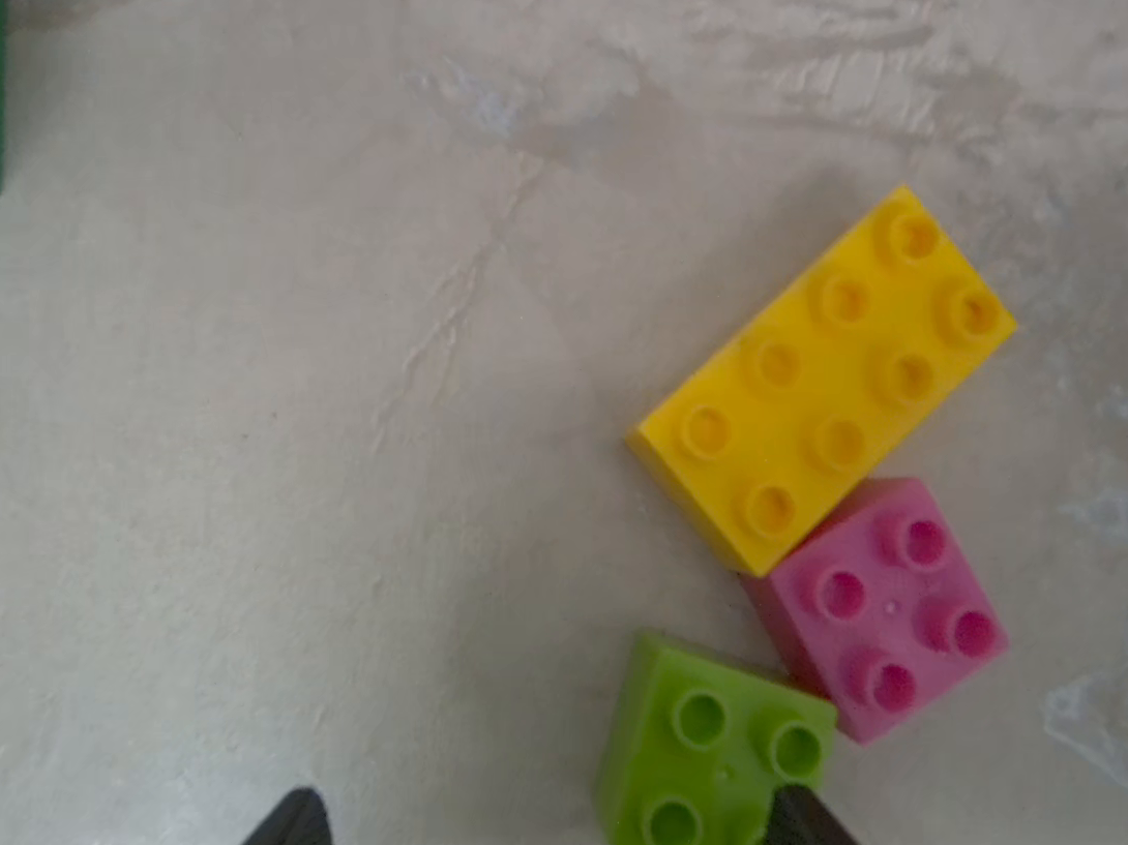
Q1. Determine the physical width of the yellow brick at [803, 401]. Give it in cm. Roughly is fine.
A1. Maybe 3 centimeters.

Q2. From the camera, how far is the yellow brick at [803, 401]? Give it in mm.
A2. Maybe 125 millimeters.

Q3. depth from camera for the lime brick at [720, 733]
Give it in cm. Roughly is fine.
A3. It's about 12 centimeters away.

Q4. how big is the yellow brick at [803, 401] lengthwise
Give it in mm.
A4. It comes to about 66 millimeters.

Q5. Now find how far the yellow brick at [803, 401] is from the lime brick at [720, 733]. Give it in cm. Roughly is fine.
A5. Somewhere around 6 centimeters.

